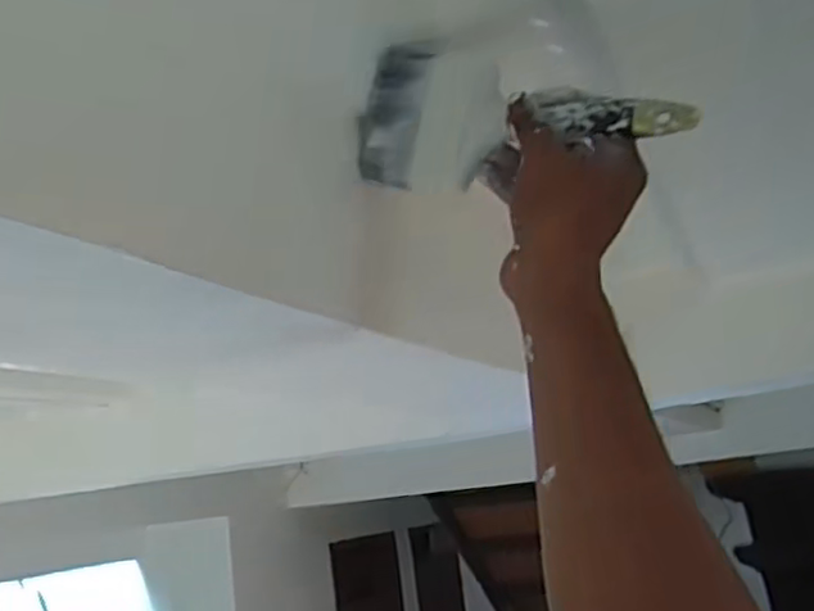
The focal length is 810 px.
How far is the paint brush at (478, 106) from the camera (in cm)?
52.0
